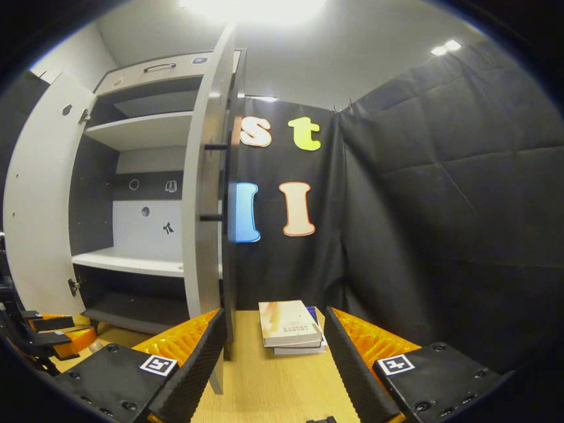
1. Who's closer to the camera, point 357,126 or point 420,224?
Of point 420,224 and point 357,126, the one nearer the lens is point 420,224.
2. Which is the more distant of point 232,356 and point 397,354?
Given point 232,356 and point 397,354, the farther one from the lens is point 232,356.
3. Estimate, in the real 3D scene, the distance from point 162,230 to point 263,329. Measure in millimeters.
The segment joining point 162,230 and point 263,329 has a length of 555 millimetres.
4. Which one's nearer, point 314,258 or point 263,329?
When point 314,258 and point 263,329 are compared by distance to the camera, the closer is point 263,329.
